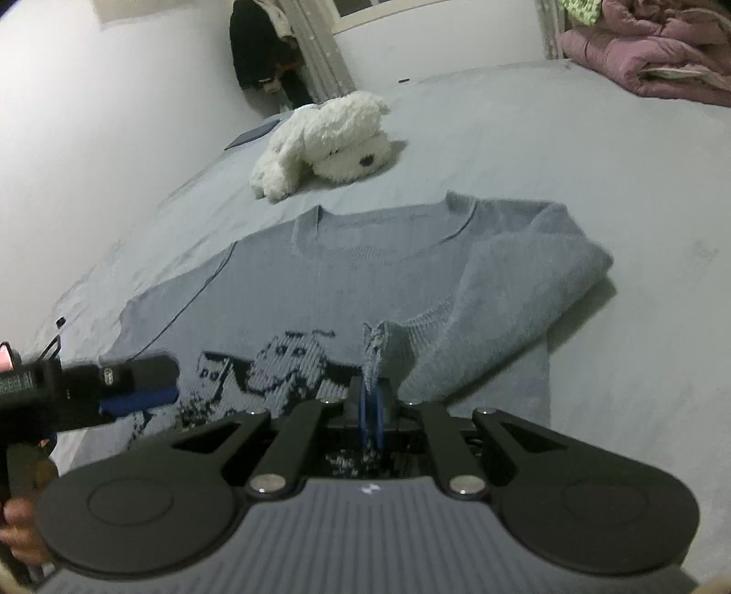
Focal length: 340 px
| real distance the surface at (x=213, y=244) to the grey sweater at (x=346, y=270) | 278 millimetres |
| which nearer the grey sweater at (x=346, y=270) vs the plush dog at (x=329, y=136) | the grey sweater |
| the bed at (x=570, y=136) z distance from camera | 346 millimetres |
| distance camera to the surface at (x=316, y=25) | 1715 millimetres |
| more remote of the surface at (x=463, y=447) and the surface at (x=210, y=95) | the surface at (x=210, y=95) |
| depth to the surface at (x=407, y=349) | 158 millimetres |
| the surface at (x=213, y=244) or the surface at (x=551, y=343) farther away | the surface at (x=213, y=244) |
